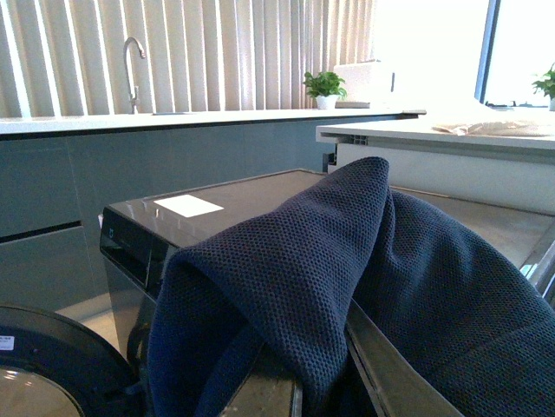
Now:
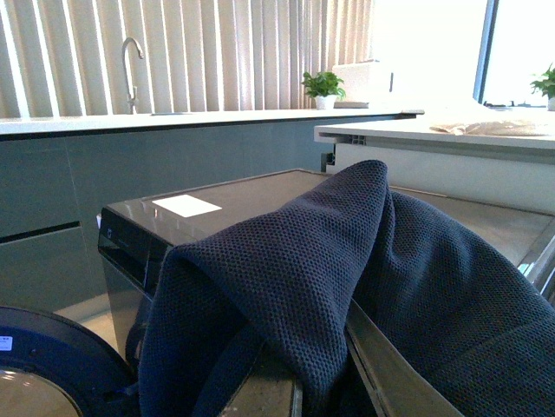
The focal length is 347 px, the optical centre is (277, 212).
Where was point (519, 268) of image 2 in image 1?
[521, 269]
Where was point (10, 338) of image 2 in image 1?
[12, 337]
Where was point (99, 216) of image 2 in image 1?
[100, 216]
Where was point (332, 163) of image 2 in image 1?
[334, 163]
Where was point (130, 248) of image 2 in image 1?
[132, 248]
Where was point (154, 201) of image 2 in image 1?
[156, 201]
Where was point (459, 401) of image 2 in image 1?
on the gripper
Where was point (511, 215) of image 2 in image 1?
[513, 215]
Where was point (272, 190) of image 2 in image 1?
[274, 190]
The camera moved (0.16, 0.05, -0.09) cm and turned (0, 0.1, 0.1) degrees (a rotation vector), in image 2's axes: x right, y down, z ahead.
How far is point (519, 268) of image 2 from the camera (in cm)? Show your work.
Match in image 1: (521, 269)
Lens distortion: small
Corrected for the turn = (521, 269) rotated by (0, -0.1, -0.1) degrees = (520, 269)
Shift in x = 520 - 519 = 1 px, too small to triangulate
Depth ≈ 38.1 cm
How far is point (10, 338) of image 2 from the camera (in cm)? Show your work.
Match in image 1: (12, 337)
Lens distortion: small
Corrected for the turn = (12, 337) rotated by (0, -0.1, -0.1) degrees = (11, 338)
Shift in x = 11 - 10 = 1 px, too small to triangulate
Depth ≈ 52.6 cm
